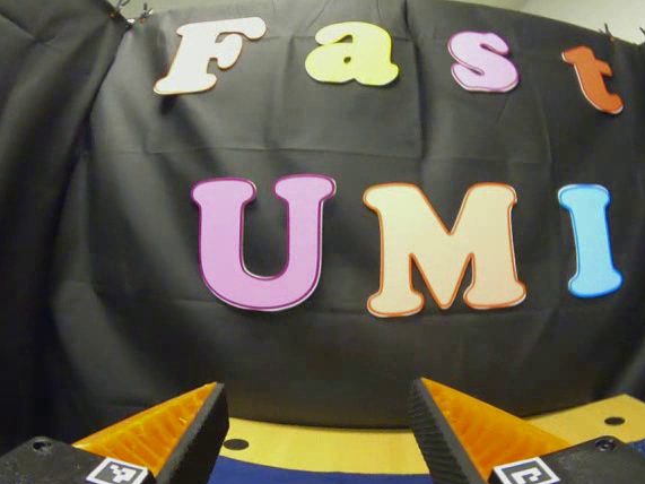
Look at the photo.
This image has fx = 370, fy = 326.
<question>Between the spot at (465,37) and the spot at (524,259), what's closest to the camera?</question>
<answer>Of the two, the spot at (465,37) and the spot at (524,259), the one nearest the camera is the spot at (524,259).</answer>
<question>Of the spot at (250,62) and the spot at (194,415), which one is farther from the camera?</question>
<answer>From the camera's viewpoint, the farther of the spot at (194,415) and the spot at (250,62) is the spot at (250,62).</answer>
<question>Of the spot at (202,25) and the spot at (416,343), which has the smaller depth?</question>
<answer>Looking at the spot at (202,25) and the spot at (416,343), what sits nearer the lens is the spot at (416,343).</answer>
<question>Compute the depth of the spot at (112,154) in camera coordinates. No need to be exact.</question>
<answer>Along the camera's viewing axis, the spot at (112,154) is 0.78 meters out.</answer>
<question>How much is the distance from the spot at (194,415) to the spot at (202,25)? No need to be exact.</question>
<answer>The distance separating the spot at (194,415) and the spot at (202,25) is roughly 1.18 meters.</answer>
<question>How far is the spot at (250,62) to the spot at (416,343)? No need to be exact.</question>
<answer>The distance separating the spot at (250,62) and the spot at (416,343) is roughly 0.86 meters.</answer>
